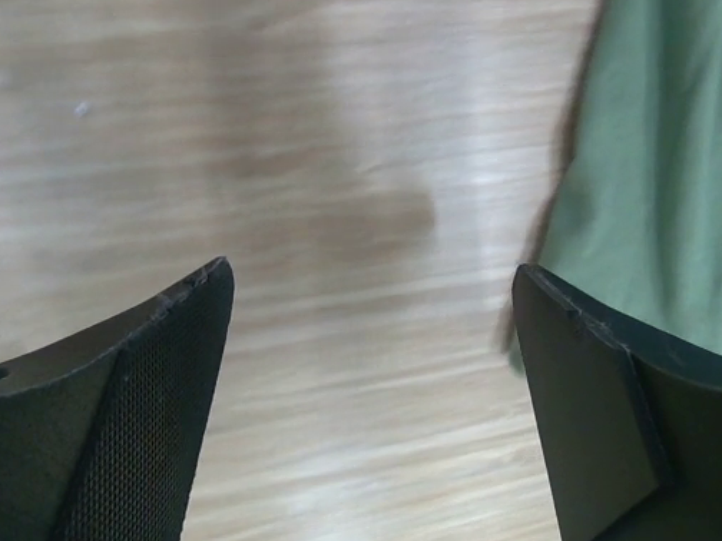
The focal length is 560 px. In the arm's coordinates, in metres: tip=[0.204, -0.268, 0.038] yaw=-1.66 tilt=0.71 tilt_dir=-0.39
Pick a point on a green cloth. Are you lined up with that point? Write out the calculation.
Green cloth: at (698, 219)
Spot straight below the gripper: (355, 247)
Error right in the image ≈ 0.115 m
Error up in the image ≈ 0.005 m
Image right, in the arm's axes = (cos(yaw), sin(yaw)) = (cos(-1.66), sin(-1.66)) = (-0.089, -0.996)
Image up, in the arm's axes = (-sin(yaw), cos(yaw)) = (0.996, -0.089)
Move = error right × image right + error up × image up = 0.115 × (-0.089, -0.996) + 0.005 × (0.996, -0.089) = (-0.005, -0.115) m
New position = tip + move = (0.204, -0.268) + (-0.005, -0.115) = (0.199, -0.383) m
Length of the move = √((-0.005)² + (-0.115)²) = 0.115 m
Lined up (within 0.02 m)? 0.115 ≥ 0.02, so no
